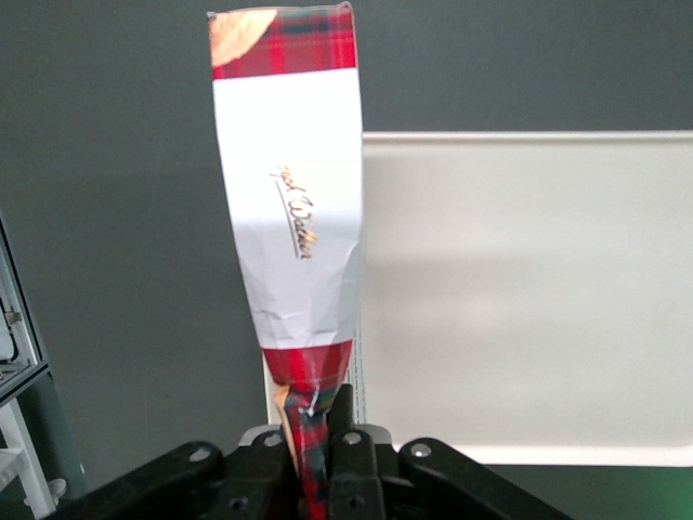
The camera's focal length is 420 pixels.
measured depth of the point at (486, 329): 33.7 cm
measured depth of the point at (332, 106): 10.1 cm
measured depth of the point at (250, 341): 34.5 cm
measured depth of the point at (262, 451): 11.1 cm
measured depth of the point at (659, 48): 27.2 cm
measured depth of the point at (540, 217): 30.8 cm
